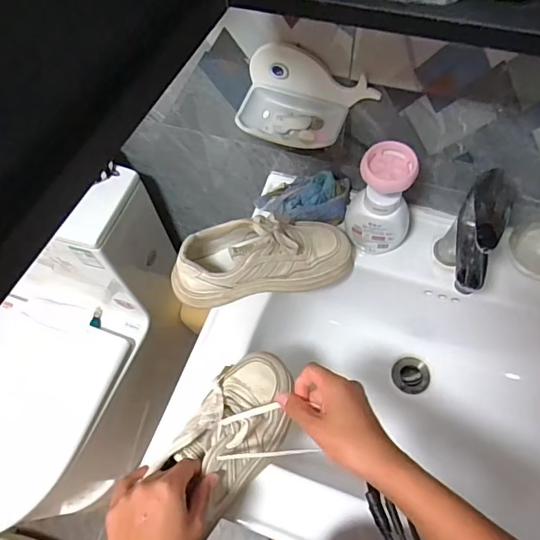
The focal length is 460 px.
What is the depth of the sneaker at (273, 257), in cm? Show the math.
Edge pixels: (170, 278), (353, 245)
Physical size across the view ~ 24.9 cm
Size in the image = sqrt((353 - 170)**2 + (278 - 245)**2) = 186 px
Depth = focal length * physical size / size in the image = 460 * 24.9 / 186 = 61.6 cm
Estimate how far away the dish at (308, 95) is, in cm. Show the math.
Edge pixels: (255, 50), (379, 100)
Physical size across the view ~ 15.9 cm
Size in the image = sqrt((379 - 255)**2 + (100 - 50)**2) = 134 px
Depth = focal length * physical size / size in the image = 460 * 15.9 / 134 = 54.6 cm
